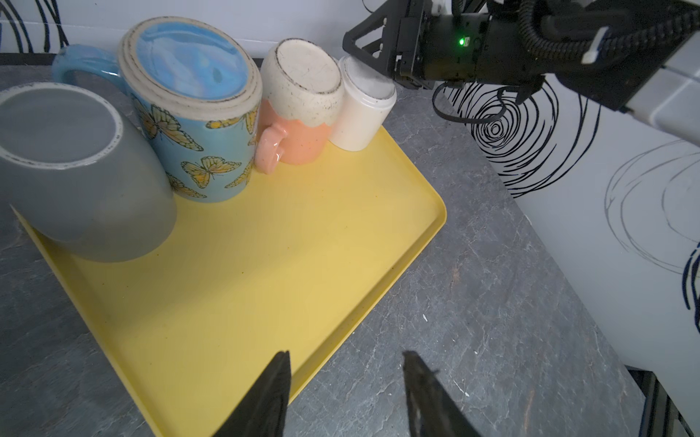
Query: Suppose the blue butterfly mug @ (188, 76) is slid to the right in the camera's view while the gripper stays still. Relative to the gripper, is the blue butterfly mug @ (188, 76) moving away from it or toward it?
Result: toward it
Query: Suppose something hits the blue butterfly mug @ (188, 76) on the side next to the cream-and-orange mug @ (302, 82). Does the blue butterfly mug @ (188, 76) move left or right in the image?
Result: left
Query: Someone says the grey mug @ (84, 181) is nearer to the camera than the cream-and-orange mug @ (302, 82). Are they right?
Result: yes
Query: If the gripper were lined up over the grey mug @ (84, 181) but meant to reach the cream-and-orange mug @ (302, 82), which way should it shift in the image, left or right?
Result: right
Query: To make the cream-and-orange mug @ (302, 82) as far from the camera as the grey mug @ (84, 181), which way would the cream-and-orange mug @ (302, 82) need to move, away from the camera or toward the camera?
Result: toward the camera
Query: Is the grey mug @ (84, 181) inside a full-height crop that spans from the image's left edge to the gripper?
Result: yes
